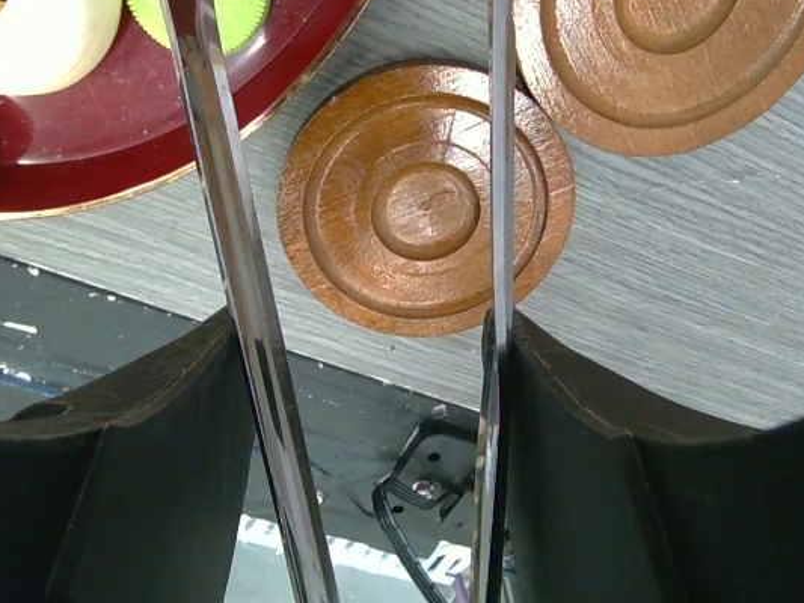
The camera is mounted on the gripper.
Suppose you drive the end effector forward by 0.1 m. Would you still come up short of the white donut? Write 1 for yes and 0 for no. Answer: 0
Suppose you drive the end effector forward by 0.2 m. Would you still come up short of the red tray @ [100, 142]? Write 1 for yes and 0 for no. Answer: 0
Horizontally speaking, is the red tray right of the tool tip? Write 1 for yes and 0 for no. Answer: 0
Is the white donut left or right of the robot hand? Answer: Left
